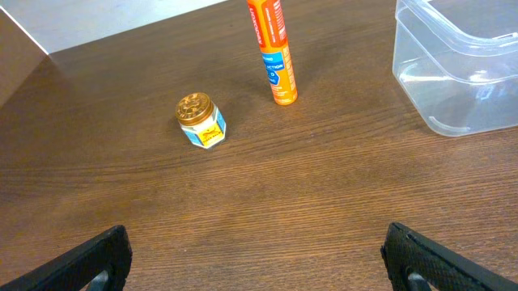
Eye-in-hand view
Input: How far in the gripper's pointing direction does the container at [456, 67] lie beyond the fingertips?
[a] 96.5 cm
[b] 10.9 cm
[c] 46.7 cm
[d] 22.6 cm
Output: [b] 10.9 cm
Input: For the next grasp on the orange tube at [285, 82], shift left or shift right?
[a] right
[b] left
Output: [a] right
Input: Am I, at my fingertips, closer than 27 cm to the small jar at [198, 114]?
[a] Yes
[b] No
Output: [a] Yes
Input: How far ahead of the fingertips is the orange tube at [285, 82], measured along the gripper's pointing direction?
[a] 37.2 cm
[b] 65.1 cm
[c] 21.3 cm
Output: [c] 21.3 cm
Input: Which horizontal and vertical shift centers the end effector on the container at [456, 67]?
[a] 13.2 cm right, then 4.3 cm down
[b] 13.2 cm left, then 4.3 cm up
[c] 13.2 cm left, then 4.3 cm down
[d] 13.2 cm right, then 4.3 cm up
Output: [d] 13.2 cm right, then 4.3 cm up
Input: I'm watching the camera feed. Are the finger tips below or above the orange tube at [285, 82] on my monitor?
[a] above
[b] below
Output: [b] below
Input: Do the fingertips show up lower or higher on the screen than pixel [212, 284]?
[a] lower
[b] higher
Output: [b] higher
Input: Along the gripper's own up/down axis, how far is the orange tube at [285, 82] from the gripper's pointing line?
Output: 1.0 cm up
